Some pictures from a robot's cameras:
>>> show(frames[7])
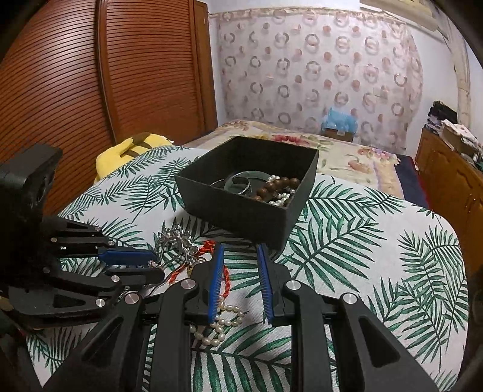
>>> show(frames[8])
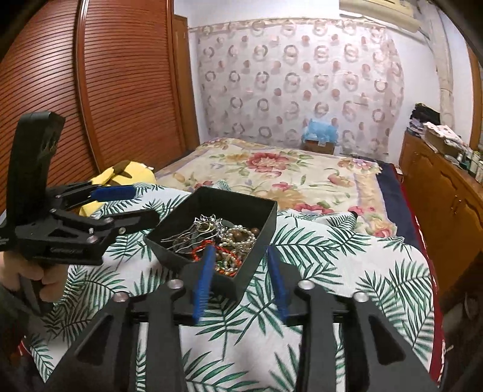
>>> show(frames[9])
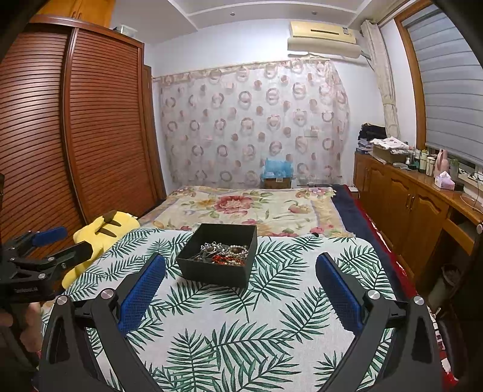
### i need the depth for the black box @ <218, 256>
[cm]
35.6 centimeters.

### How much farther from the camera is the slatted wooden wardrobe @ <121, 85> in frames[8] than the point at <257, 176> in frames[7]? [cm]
43.5 centimeters.

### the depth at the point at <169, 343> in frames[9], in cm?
20.3 centimeters.

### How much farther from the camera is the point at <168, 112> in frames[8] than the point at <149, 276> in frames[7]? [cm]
98.3 centimeters.

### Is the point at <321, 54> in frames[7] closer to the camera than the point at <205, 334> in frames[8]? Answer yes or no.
No.

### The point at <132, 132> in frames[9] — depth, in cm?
111.7 centimeters.

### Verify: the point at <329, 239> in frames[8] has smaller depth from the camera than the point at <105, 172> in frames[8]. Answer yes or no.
Yes.

